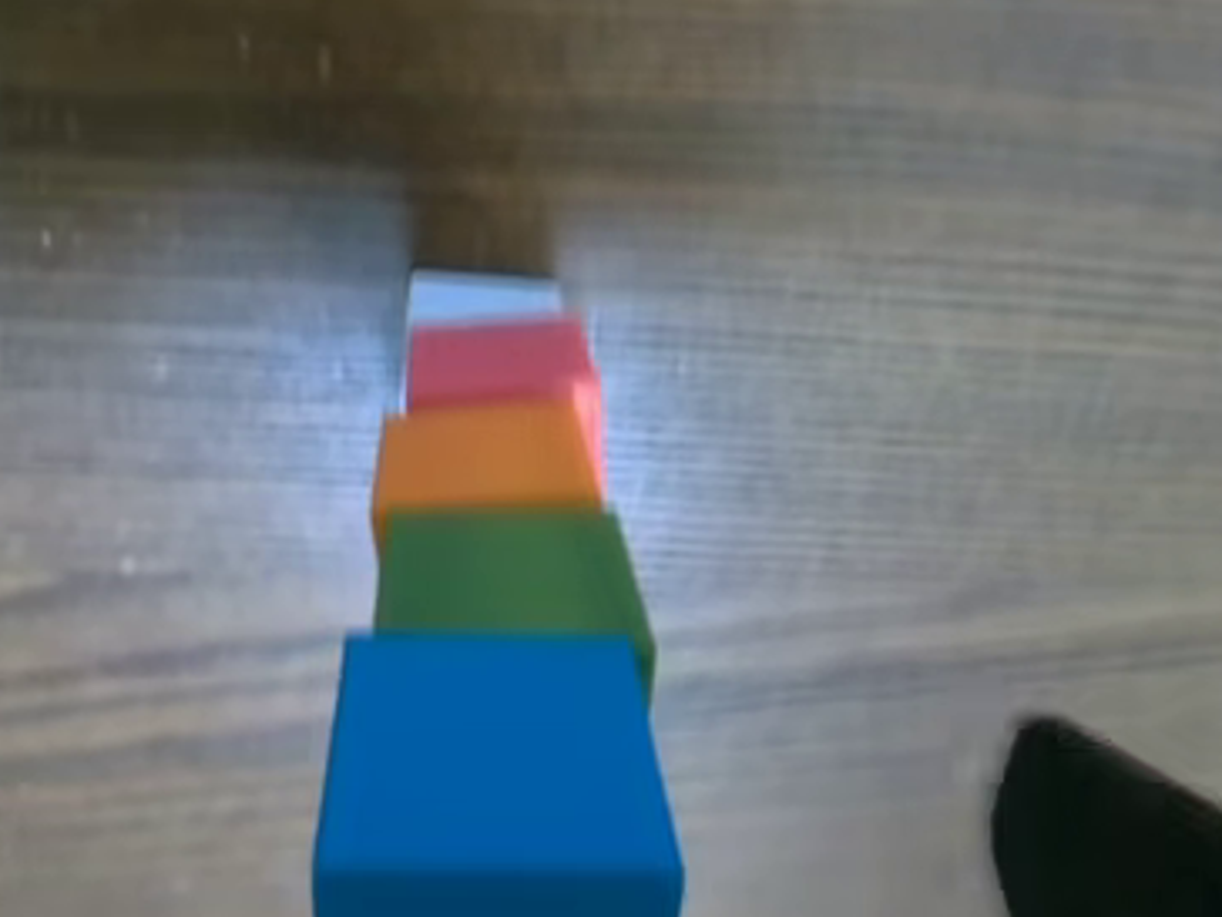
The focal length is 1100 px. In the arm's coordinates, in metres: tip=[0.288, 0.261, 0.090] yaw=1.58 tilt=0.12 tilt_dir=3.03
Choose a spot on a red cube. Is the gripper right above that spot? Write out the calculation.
Red cube: at (501, 364)
Where the gripper would land: (465, 768)
Offset right in the image ≈ 0.005 m
Offset up in the image ≈ 0.018 m
Image right, in the arm's axes = (cos(yaw), sin(yaw)) = (cos(1.58), sin(1.58)) = (-0.009, 1.000)
Image up, in the arm's axes = (-sin(yaw), cos(yaw)) = (-1.000, -0.009)
Move = offset right * image right + offset up * image up = 0.005 * (-0.009, 1.000) + 0.018 * (-1.000, -0.009) = (-0.018, 0.005) m
New position = tip + move = (0.288, 0.261) + (-0.018, 0.005) = (0.270, 0.266) m
Length of the move = sqrt((-0.018)^2 + 0.005^2) = 0.019 m
Lined up (within 0.02 m)? 0.019 < 0.02, so yes
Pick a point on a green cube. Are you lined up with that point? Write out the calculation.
Green cube: at (511, 572)
Where the gripper would land: (465, 768)
Offset right in the image ≈ 0.004 m
Offset up in the image ≈ 0.010 m
Image right, in the arm's axes = (cos(yaw), sin(yaw)) = (cos(1.58), sin(1.58)) = (-0.009, 1.000)
Image up, in the arm's axes = (-sin(yaw), cos(yaw)) = (-1.000, -0.009)
Move = offset right * image right + offset up * image up = 0.004 * (-0.009, 1.000) + 0.010 * (-1.000, -0.009) = (-0.010, 0.004) m
New position = tip + move = (0.288, 0.261) + (-0.010, 0.004) = (0.278, 0.265) m
Length of the move = sqrt((-0.010)^2 + 0.004^2) = 0.011 m
Lined up (within 0.02 m)? 0.011 < 0.02, so yes
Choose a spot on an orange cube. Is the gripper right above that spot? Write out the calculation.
Orange cube: at (485, 455)
Where the gripper would land: (465, 768)
Offset right in the image ≈ 0.002 m
Offset up in the image ≈ 0.014 m
Image right, in the arm's axes = (cos(yaw), sin(yaw)) = (cos(1.58), sin(1.58)) = (-0.009, 1.000)
Image up, in the arm's axes = (-sin(yaw), cos(yaw)) = (-1.000, -0.009)
Move = offset right * image right + offset up * image up = 0.002 * (-0.009, 1.000) + 0.014 * (-1.000, -0.009) = (-0.014, 0.002) m
New position = tip + move = (0.288, 0.261) + (-0.014, 0.002) = (0.274, 0.263) m
Length of the move = sqrt((-0.014)^2 + 0.002^2) = 0.014 m
Lined up (within 0.02 m)? 0.014 < 0.02, so yes
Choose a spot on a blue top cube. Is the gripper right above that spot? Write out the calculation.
Blue top cube: at (501, 821)
Where the gripper would land: (465, 768)
Offset right in the image ≈ 0.002 m
Offset up in the image ≈ 0.011 m (as if seen from straight overhead; perspective puts the point's pixel below the landing spot)
Image right, in the arm's axes = (cos(yaw), sin(yaw)) = (cos(1.58), sin(1.58)) = (-0.009, 1.000)
Image up, in the arm's axes = (-sin(yaw), cos(yaw)) = (-1.000, -0.009)
Move = offset right * image right + offset up * image up = 0.002 * (-0.009, 1.000) + 0.011 * (-1.000, -0.009) = (-0.011, 0.002) m
New position = tip + move = (0.288, 0.261) + (-0.011, 0.002) = (0.277, 0.263) m
Length of the move = sqrt((-0.011)^2 + 0.002^2) = 0.011 m
Lined up (within 0.02 m)? 0.011 < 0.02, so yes
